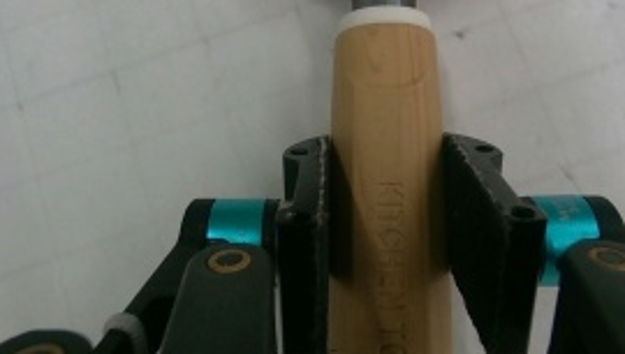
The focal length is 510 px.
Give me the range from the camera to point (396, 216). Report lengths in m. 0.086 metres
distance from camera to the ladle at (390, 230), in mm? 86 millimetres
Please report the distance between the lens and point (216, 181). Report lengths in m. 0.118 metres
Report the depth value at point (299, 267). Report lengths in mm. 70 millimetres
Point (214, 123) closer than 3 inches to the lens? No
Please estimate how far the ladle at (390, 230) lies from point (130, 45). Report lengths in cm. 8.1 centimetres
